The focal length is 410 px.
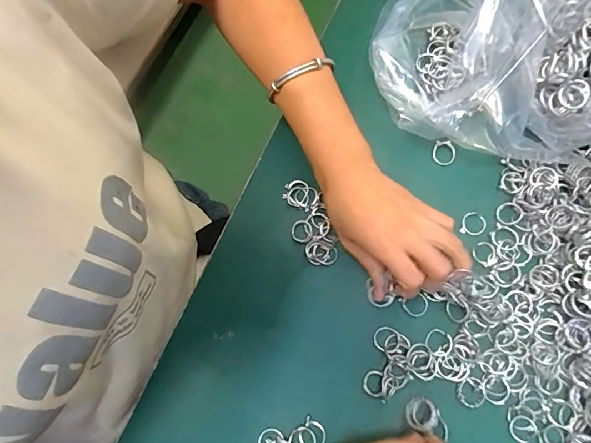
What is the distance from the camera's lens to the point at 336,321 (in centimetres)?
35.9

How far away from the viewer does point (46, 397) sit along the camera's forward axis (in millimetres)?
211

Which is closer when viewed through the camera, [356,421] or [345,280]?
[356,421]

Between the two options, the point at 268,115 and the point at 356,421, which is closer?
the point at 356,421

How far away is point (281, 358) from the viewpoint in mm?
347

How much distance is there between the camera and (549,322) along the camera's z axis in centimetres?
34.3

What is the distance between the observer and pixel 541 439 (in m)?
0.323

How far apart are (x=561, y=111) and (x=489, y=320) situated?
0.185 m

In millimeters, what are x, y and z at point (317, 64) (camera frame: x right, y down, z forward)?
(18, -129, 335)

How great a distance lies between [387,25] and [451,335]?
1.000 ft

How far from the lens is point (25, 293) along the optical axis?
7.67 inches

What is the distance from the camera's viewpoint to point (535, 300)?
1.141ft

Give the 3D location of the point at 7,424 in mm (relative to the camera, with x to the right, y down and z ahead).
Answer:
(-139, 98, 197)

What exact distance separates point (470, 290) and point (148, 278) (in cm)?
24.9

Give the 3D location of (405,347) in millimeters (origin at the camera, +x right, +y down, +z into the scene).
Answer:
(93, 106, 344)

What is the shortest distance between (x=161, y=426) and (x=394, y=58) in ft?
1.312

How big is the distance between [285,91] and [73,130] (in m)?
0.171

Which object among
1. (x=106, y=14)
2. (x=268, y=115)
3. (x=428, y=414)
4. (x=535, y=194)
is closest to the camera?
(x=106, y=14)

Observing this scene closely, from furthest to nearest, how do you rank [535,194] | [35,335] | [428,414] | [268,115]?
[268,115] → [535,194] → [428,414] → [35,335]

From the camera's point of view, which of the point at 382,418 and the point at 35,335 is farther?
the point at 382,418

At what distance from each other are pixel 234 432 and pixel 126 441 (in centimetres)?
9.0

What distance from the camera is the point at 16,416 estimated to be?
199 mm

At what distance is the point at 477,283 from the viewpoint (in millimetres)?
333
